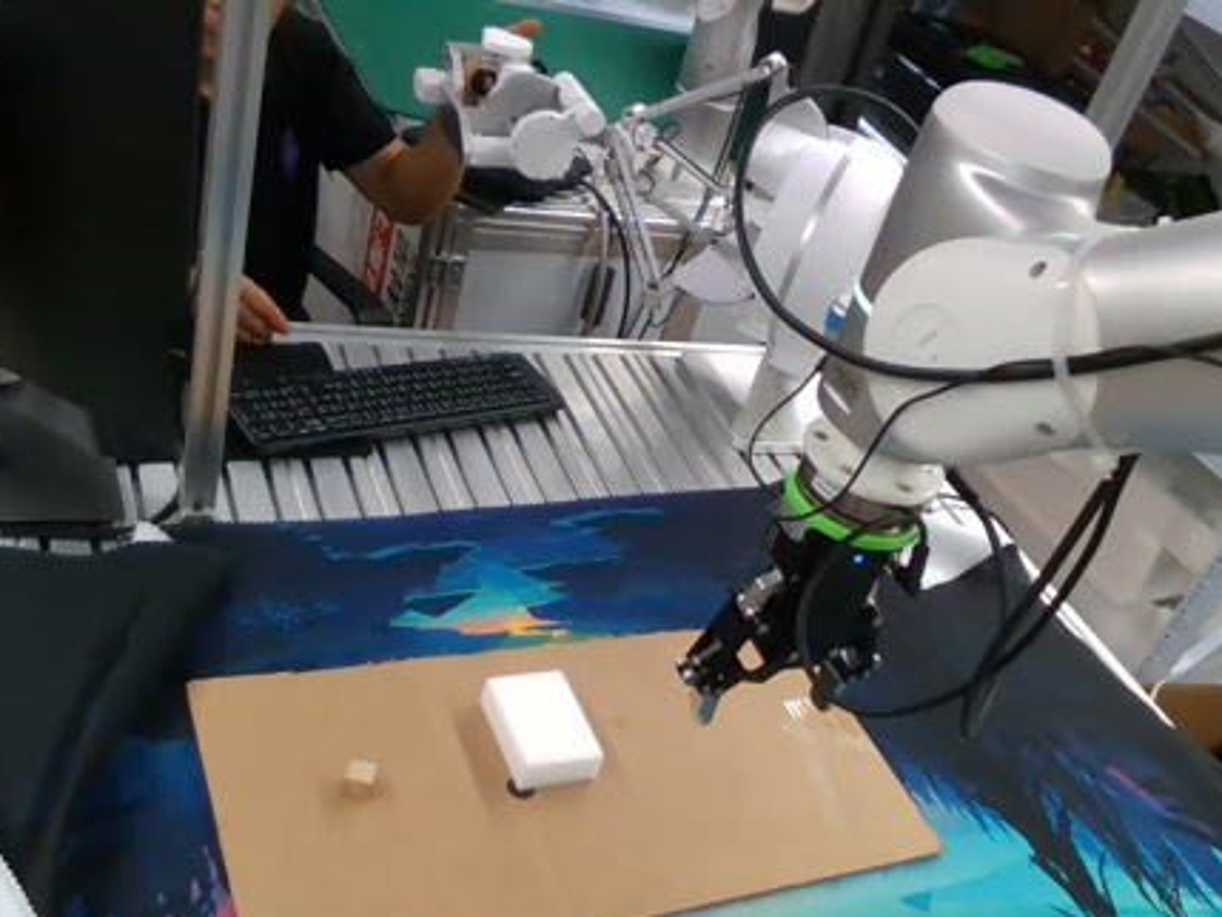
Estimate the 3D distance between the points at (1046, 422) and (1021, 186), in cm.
15.5
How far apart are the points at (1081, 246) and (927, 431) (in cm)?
9.9
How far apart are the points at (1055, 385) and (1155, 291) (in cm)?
5.4
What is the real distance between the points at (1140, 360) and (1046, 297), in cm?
4.8
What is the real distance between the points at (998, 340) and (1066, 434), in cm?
4.7
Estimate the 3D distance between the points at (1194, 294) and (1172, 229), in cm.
4.0
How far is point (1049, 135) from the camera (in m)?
0.627
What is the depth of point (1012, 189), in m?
0.620
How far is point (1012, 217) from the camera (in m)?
0.615
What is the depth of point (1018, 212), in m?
0.613
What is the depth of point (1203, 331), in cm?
45.9
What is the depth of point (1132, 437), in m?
0.504
